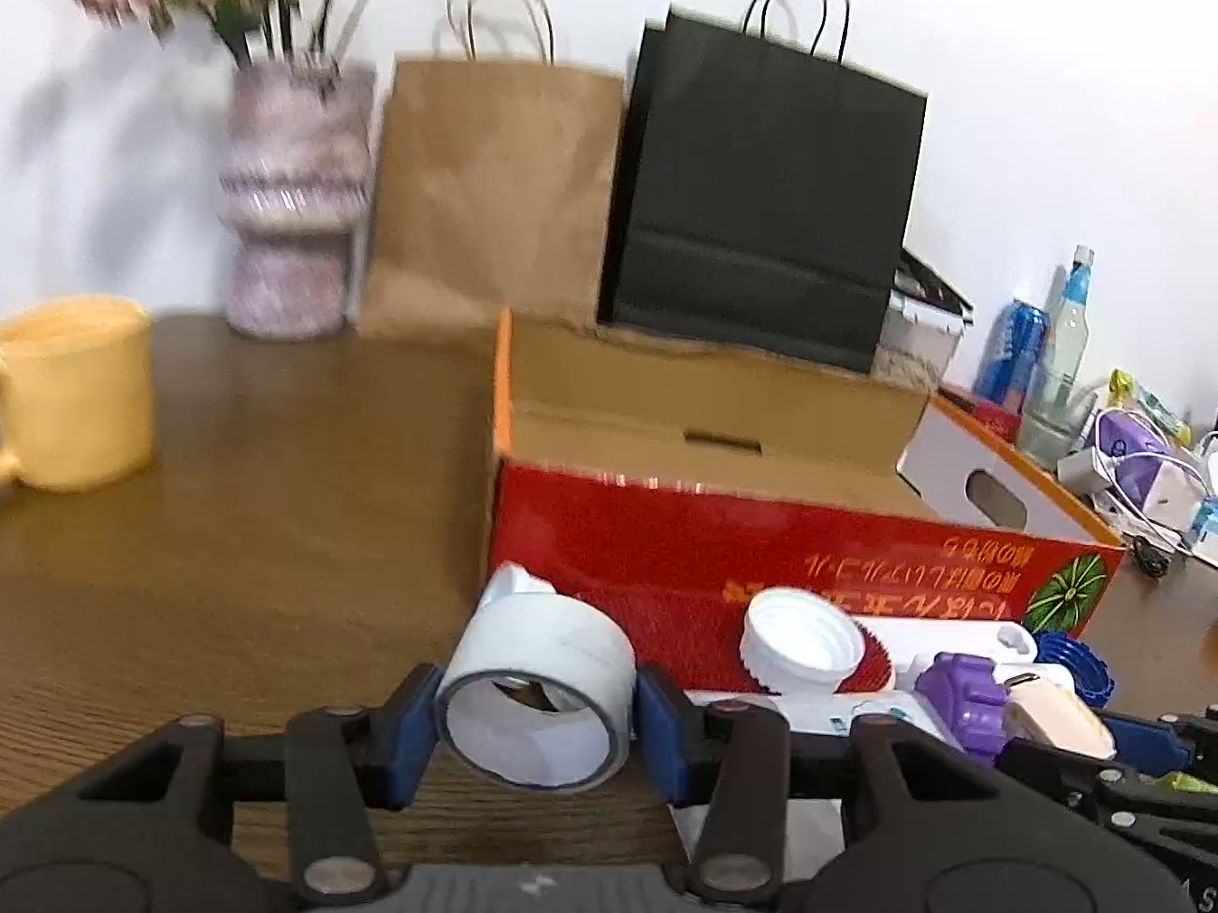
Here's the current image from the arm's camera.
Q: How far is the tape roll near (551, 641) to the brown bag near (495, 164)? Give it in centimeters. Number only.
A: 50.3
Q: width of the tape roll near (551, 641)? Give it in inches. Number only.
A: 1.5
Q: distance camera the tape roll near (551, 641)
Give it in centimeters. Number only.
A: 13.3
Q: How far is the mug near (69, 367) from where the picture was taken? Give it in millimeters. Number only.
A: 257
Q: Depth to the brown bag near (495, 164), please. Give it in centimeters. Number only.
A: 51.8
